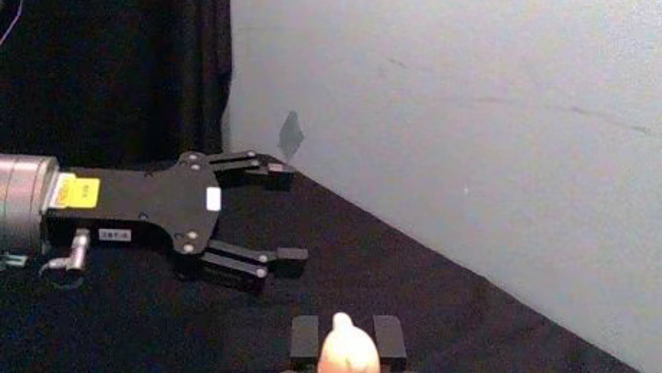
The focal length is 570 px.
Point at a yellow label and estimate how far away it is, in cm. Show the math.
Location: (78, 193)
Edge pixels: (58, 190), (97, 197)
Apparent span = √((97 - 58)² + (197 - 190)²) = 40 px
Actual span ≈ 2.3 cm
Distance from the camera = focal length · actual span / apparent span = 570 · 2.3 / 40 = 32.8 cm
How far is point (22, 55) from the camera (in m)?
0.847
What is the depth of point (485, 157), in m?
0.530
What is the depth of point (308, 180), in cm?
78.9
